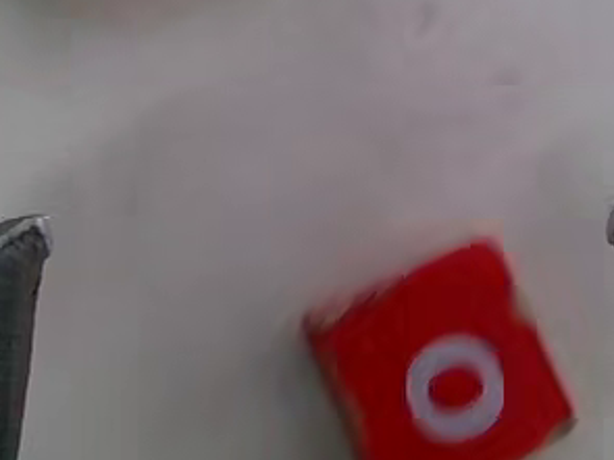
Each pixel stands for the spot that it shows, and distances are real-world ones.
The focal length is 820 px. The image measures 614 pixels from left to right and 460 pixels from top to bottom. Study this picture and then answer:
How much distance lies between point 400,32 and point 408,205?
2.9 centimetres

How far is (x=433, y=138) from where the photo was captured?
130 millimetres

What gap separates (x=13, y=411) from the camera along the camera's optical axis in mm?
86

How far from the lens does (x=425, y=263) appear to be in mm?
119

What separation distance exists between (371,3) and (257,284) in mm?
50

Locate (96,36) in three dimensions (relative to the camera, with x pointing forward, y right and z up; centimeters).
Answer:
(12.6, -3.3, 3.0)

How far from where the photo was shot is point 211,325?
0.118 m

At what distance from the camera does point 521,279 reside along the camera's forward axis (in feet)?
0.413

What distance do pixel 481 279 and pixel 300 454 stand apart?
3.5 centimetres

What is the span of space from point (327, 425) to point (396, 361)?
1.4cm

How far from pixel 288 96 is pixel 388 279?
0.107 ft

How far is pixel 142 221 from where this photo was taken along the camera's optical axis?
12.1 cm

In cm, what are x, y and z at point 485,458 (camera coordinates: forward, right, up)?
(11.4, 2.4, -3.1)

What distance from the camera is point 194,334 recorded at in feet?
0.386

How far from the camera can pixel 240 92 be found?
0.128 metres

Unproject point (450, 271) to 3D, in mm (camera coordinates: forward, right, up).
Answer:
(118, 20, -6)

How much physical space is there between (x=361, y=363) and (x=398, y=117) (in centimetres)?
4.0

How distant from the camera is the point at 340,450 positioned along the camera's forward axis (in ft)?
0.382
